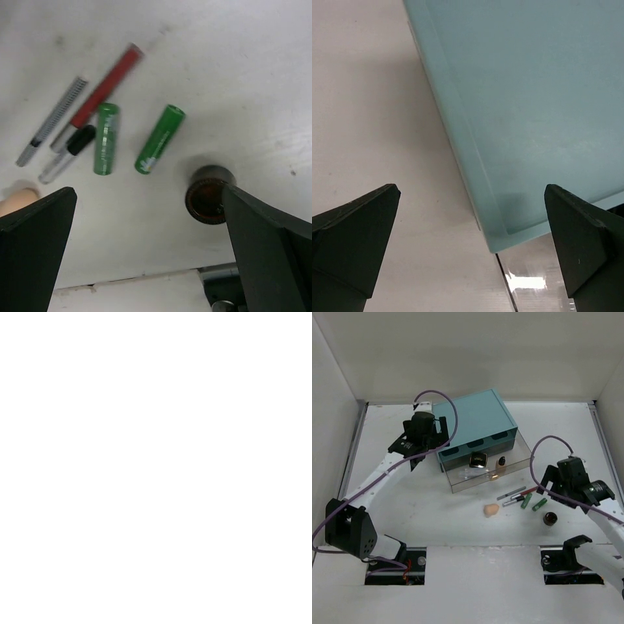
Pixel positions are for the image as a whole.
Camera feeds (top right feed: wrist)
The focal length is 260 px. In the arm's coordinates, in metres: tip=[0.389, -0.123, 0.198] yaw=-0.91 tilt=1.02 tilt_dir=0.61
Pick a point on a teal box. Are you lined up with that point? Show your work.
Teal box: at (569, 99)
Going straight down, the gripper lands at: (473, 190)
Gap right in the picture: about 0.071 m
Gap up in the picture: about 0.067 m
Picture right, in the arm's axes = (cos(yaw), sin(yaw)) = (cos(-0.91), sin(-0.91)) = (0.614, -0.790)
Picture up, in the arm's axes = (-sin(yaw), cos(yaw)) = (0.790, 0.614)
Move = gap right * picture right + gap up * picture up = 0.071 * (0.614, -0.790) + 0.067 * (0.790, 0.614) = (0.097, -0.015) m
Goal = tip + move = (0.389, -0.123) + (0.097, -0.015) = (0.486, -0.138) m
Length of the move = sqrt(0.097^2 + (-0.015)^2) = 0.098 m
Lined up (within 0.02 m)? 0.098 >= 0.02, so no
